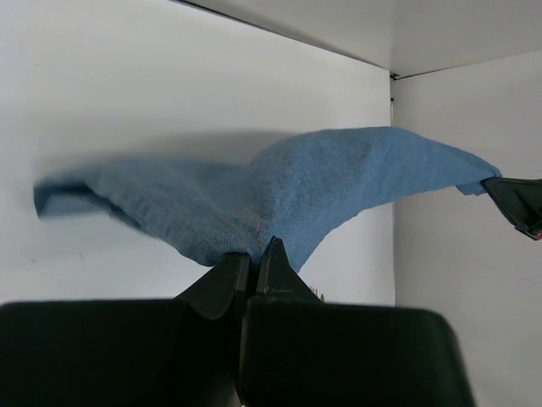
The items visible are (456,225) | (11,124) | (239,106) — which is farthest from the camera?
(456,225)

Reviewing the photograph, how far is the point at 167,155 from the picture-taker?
437 mm

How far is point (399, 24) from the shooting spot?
0.549m

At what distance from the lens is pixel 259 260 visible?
112 mm

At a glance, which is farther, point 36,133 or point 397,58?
point 397,58

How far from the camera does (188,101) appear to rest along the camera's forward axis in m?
0.457

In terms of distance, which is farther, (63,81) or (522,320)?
(522,320)

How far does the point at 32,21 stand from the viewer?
1.101ft

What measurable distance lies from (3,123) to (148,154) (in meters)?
0.146

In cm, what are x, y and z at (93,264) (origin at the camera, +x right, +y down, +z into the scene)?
(-20.6, 6.7, 38.3)

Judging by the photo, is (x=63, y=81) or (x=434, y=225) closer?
(x=63, y=81)

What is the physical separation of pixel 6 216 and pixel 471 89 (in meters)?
0.906

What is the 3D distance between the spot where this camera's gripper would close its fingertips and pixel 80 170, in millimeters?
307

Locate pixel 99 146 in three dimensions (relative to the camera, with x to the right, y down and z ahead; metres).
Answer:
(-0.198, -0.070, 0.382)

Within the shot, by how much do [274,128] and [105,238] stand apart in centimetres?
32.0

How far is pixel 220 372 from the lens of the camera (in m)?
0.063

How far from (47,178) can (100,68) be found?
0.456 ft

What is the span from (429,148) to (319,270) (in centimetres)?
39.1

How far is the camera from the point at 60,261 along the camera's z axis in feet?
1.184

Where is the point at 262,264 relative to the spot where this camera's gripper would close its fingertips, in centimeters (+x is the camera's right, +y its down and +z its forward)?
(0.3, 0.2, -4.2)

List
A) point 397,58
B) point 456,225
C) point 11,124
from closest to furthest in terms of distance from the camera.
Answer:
point 11,124, point 397,58, point 456,225

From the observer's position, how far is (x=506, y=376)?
785mm

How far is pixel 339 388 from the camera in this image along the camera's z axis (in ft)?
0.096

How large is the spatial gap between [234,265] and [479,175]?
41.4 cm

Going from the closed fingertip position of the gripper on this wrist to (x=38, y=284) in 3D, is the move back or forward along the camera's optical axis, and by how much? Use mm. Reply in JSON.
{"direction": "forward", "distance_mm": 200}

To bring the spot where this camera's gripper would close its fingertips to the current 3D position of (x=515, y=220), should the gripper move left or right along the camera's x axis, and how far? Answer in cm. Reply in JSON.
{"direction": "right", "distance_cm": 32.0}

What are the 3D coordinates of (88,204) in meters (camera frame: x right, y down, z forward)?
(-0.206, -0.002, 0.373)
